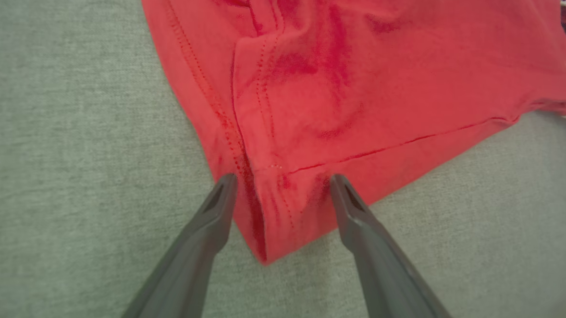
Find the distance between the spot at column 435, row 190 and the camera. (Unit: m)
It's roughly 0.137 m from the lens.

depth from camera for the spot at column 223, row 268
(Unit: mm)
It's roughly 92 mm from the lens.

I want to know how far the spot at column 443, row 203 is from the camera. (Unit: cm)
13.7 cm from the camera.

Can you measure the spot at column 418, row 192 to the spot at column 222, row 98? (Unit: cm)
It's about 12.0 cm.

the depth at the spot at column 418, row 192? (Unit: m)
Approximately 0.133 m.

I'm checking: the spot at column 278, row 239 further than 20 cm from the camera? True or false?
false

